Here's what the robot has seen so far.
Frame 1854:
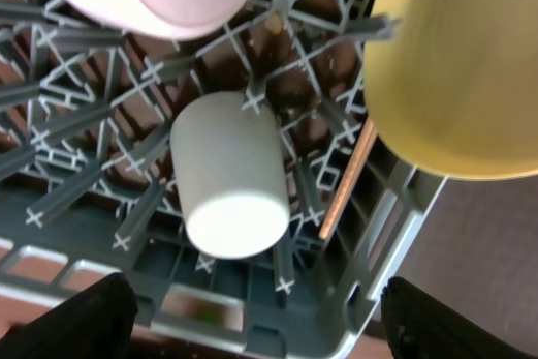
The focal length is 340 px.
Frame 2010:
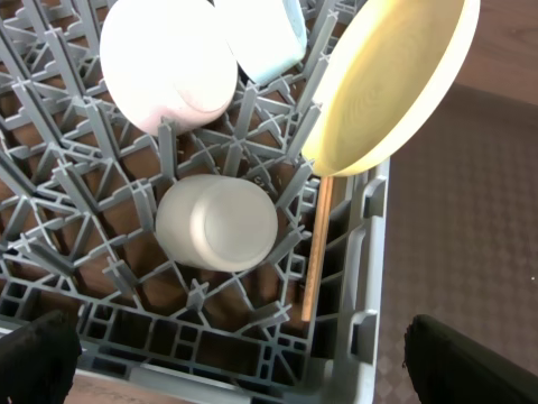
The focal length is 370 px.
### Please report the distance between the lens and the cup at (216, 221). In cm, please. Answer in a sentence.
The range from the camera to the cup at (216, 221) is 21.6 centimeters.

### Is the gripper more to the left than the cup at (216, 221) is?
no

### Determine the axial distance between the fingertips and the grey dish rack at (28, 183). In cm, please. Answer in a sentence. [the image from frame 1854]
Along the gripper's pointing direction, the grey dish rack at (28, 183) lies ahead of the fingertips by 18.4 centimeters.

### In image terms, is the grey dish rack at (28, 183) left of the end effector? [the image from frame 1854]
yes

